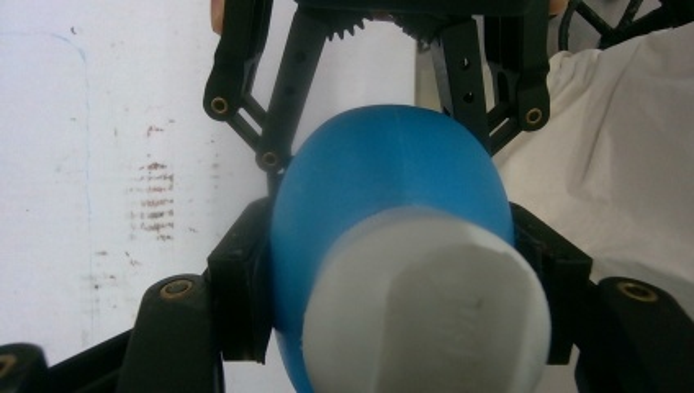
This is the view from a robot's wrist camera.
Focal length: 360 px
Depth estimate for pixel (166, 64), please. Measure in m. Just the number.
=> 0.323
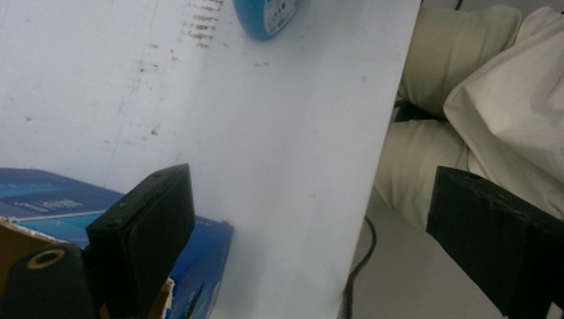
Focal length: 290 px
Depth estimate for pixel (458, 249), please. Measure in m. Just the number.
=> 0.083
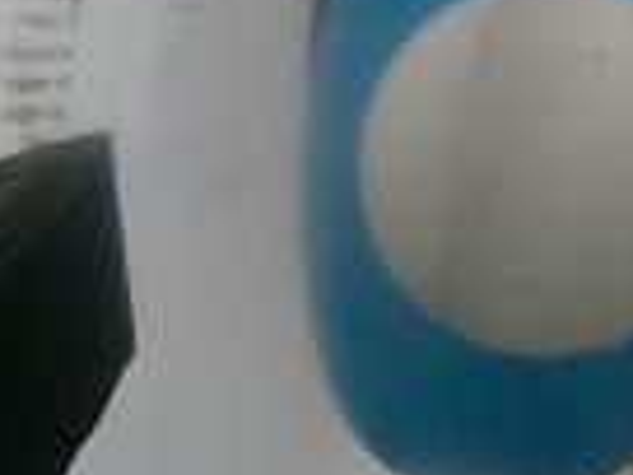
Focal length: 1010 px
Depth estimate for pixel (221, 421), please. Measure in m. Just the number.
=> 0.385
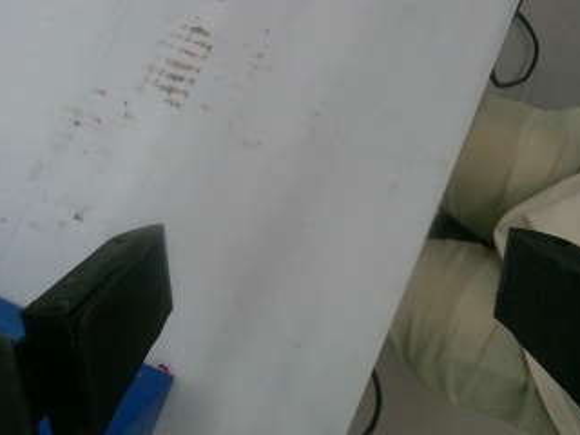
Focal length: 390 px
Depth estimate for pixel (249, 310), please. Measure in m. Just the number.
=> 0.300
